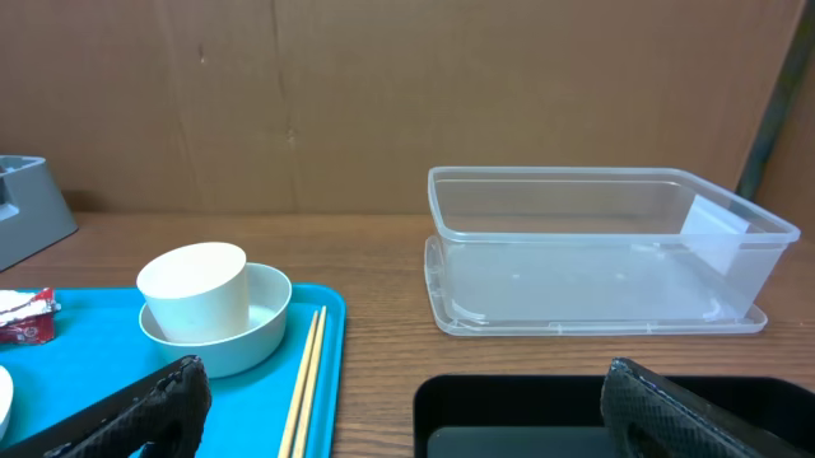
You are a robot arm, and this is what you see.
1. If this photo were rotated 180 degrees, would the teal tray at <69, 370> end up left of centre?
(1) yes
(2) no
2
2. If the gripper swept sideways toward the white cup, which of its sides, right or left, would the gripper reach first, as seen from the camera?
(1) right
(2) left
1
